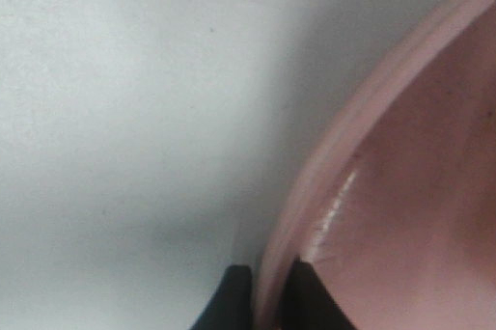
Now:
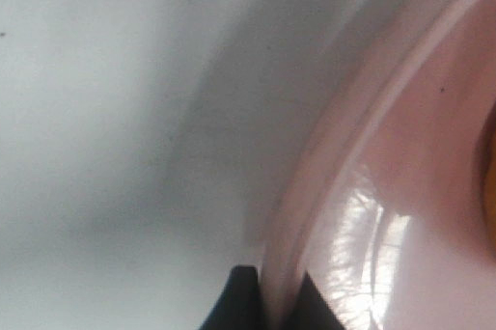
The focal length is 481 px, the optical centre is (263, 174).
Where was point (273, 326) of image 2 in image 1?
on the gripper
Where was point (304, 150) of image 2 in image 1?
[256, 213]
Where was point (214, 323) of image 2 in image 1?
on the gripper
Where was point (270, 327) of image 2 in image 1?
on the gripper
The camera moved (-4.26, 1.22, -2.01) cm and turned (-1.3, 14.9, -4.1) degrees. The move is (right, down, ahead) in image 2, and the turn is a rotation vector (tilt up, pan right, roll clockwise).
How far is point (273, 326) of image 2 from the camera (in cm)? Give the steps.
Match in image 1: it moves with the camera, so can't triangulate
Depth: about 10.4 cm
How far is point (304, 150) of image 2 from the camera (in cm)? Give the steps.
Match in image 1: (256, 213)
Lens distortion: small
Without the rotation = (256, 213) rotated by (1.3, -14.9, 4.1) degrees = (125, 198)
Parallax in x = 125 - 304 = -179 px
Pixels from centre = 125 - 263 = -138 px
Depth = (focal length * move right - pixels from centre * move ahead) / parallax = (481 * (-4.26) - (-138) * (-2.01)) / (-179) = (-2049.06 - 277.38) / (-179) = -2326.44 / (-179) = 13.0 cm
